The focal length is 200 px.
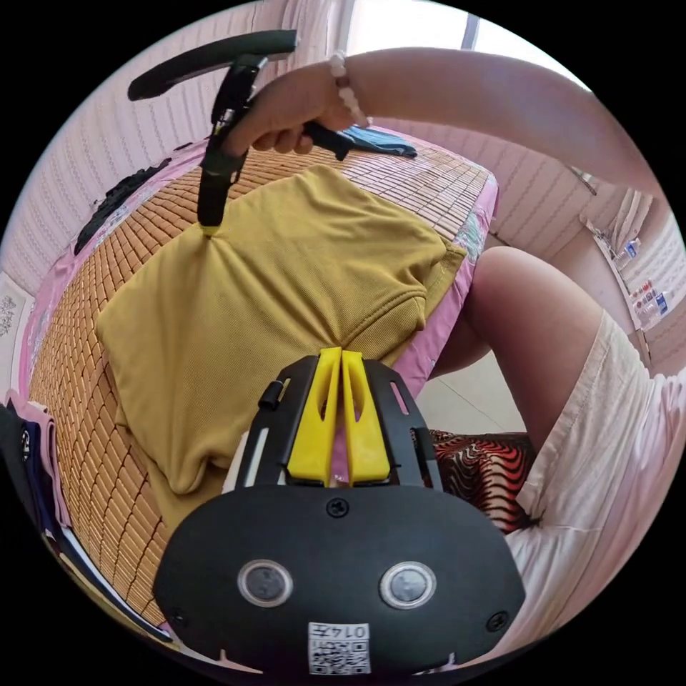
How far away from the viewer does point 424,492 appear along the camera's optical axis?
0.049 metres

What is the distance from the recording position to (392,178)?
0.415 metres

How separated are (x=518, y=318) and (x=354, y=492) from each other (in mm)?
360

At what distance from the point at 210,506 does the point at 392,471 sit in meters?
0.061

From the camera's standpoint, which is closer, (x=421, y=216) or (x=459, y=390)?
(x=421, y=216)

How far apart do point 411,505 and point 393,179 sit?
62.5 centimetres

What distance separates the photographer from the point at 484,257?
1.106ft

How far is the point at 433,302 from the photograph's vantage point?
0.804 ft

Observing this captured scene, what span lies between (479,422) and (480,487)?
0.830 metres

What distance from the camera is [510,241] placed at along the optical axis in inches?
54.19

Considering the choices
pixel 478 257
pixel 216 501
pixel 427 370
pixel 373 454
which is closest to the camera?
pixel 216 501

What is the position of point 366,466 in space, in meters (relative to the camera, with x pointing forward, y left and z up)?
(0.063, -0.008, -0.040)

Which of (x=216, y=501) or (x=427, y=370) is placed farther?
(x=427, y=370)

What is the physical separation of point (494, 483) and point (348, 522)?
28.3 cm

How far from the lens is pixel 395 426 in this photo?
0.251ft

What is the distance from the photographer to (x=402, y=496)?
4.8cm

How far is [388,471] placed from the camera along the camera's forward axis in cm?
6.1

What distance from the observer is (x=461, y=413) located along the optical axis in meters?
0.862

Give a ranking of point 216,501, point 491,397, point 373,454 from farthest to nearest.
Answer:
point 491,397
point 373,454
point 216,501

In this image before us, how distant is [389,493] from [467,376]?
43.14 inches

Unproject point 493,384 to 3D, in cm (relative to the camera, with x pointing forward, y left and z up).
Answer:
(92.7, -81.6, -18.9)

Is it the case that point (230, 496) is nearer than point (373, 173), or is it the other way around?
point (230, 496)

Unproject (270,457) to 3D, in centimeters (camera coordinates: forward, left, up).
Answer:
(6.3, 2.6, -3.8)
